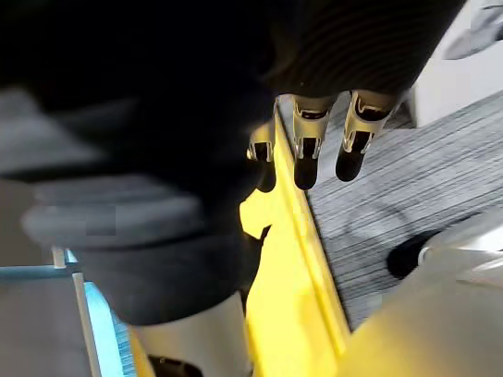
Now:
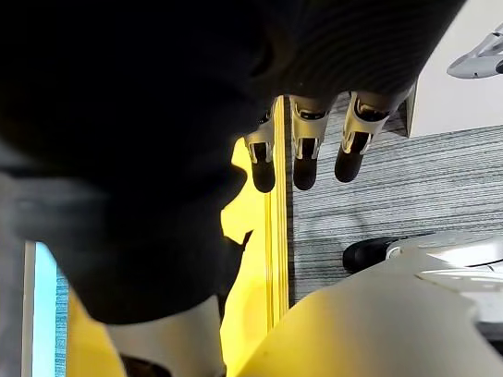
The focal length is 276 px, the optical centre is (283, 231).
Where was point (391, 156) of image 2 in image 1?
[405, 152]
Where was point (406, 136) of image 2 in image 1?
[414, 127]
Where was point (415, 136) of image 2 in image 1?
[424, 124]
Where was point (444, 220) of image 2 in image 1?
[484, 198]
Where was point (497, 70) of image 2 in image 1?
[496, 39]
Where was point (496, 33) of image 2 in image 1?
[488, 7]
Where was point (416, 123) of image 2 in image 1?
[422, 112]
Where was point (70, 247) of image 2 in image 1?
on the gripper
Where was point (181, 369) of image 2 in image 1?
on the gripper
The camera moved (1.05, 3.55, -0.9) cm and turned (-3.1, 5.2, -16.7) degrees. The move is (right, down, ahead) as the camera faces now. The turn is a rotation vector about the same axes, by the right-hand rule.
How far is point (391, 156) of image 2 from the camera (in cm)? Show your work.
Same point in image 1: (405, 152)
Lens distortion: small
With the camera's turn undone = (405, 152) rotated by (3.1, -5.2, 16.7) degrees = (397, 173)
Disparity in y = 173 − 156 = 17 px
Pixels from centre = 173 − 231 = -58 px
Depth = (focal length × move down − pixels from centre × move ahead) / disparity = (276 × 3.55 − (-58) × (-0.9)) / 17 = (979.8 − 52.2) / 17 = 927.6 / 17 = 54.6 cm
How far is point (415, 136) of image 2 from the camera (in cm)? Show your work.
Same point in image 1: (424, 124)
Lens distortion: small
With the camera's turn undone = (424, 124) rotated by (3.1, -5.2, 16.7) degrees = (422, 153)
Disparity in y = 153 − 136 = 17 px
Pixels from centre = 153 − 231 = -78 px
Depth = (focal length × move down − pixels from centre × move ahead) / disparity = (276 × 3.55 − (-78) × (-0.9)) / 17 = (979.8 − 70.2) / 17 = 909.6 / 17 = 53.5 cm
